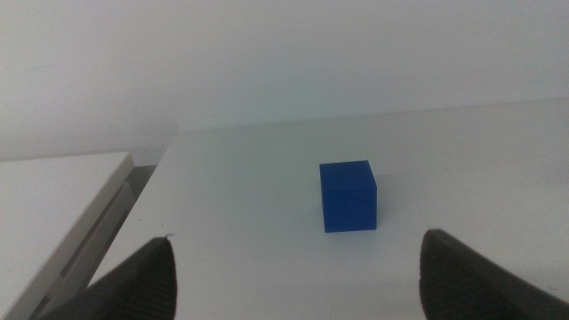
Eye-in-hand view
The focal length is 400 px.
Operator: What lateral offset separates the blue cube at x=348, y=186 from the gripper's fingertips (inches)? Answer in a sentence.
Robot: Laterally, the blue cube at x=348, y=186 lies away from the gripper tips by 2.2 in right.
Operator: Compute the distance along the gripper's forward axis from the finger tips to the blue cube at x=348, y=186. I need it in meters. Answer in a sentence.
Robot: The forward distance from the fingertips along the tool axis to the blue cube at x=348, y=186 is 0.235 m.
